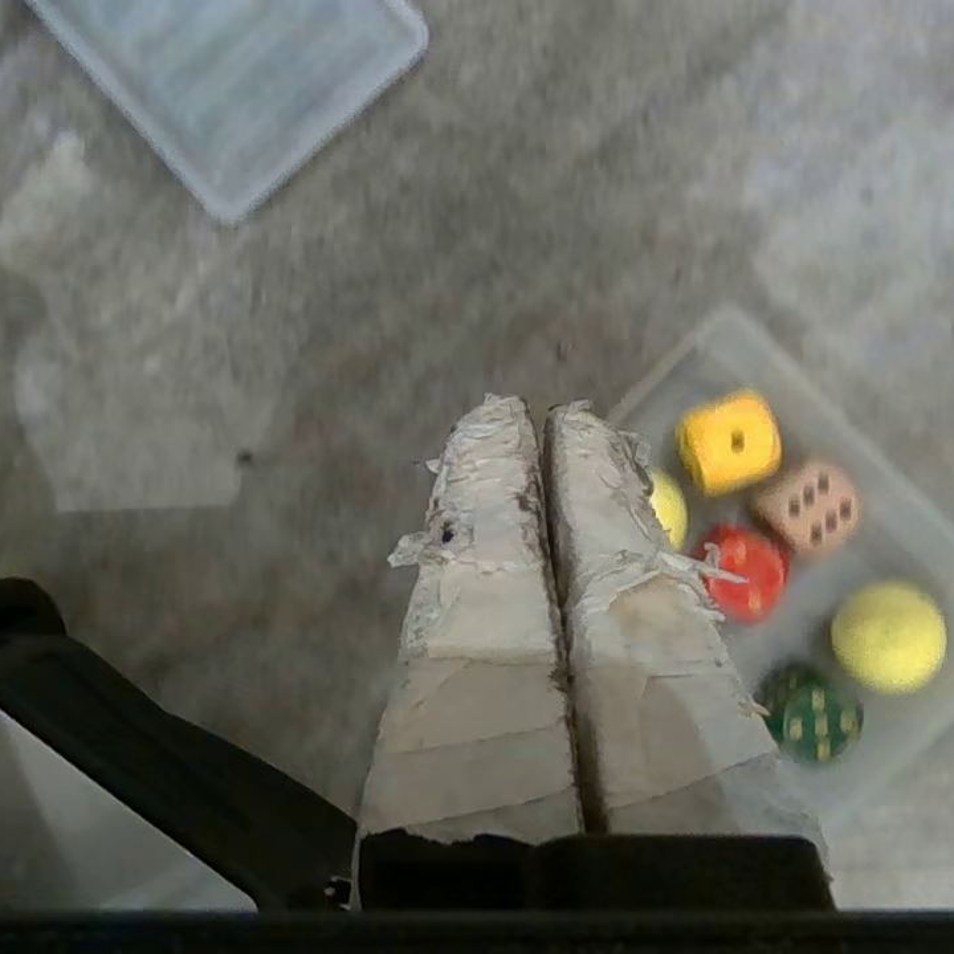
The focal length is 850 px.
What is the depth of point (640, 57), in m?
0.54
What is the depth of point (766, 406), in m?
0.54
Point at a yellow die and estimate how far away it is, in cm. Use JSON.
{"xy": [729, 432], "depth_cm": 50.2}
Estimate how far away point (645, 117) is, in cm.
54.5
